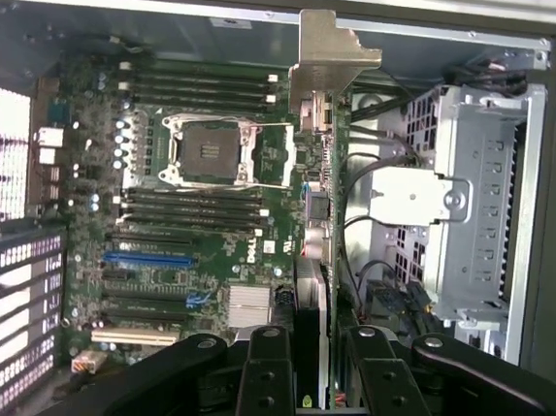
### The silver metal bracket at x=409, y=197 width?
4.8 cm.

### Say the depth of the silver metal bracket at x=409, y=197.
32.6 cm.

